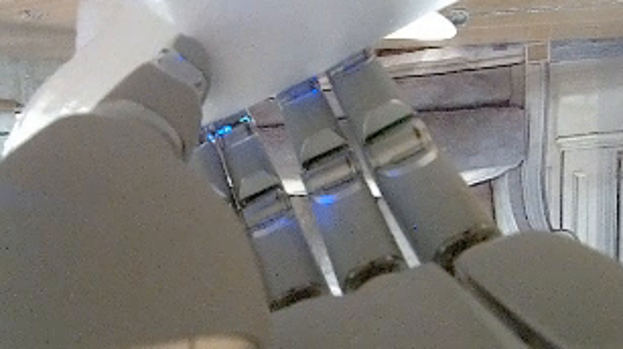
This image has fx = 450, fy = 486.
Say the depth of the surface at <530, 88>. Its depth is about 0.658 m.
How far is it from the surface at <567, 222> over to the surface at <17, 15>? Roughly 0.681 m.
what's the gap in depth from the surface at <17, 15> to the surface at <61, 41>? Roughly 0.197 m farther from the camera.
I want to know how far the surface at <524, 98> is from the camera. Estimated at 0.661 m.
